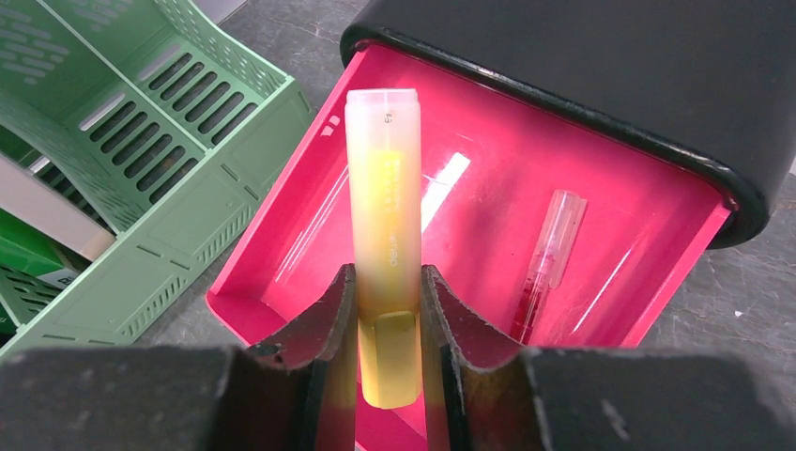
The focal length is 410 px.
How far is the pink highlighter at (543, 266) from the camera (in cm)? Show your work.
True size ≈ 1.5 cm
Edge pixels: (531, 262), (563, 273)
Size in pixels = sqrt((563 - 531)^2 + (273 - 262)^2) = 34 px
Distance = focal length * true size / size in pixels = 410 * 1.5 / 34 = 18.1 cm
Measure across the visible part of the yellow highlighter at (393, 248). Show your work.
True size ≈ 2.1 cm
Edge pixels: (354, 249), (420, 248)
Size in pixels = sqrt((420 - 354)^2 + (249 - 248)^2) = 66 px
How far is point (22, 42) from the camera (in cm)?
37.0
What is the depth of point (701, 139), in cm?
14.0
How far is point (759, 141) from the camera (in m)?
0.139
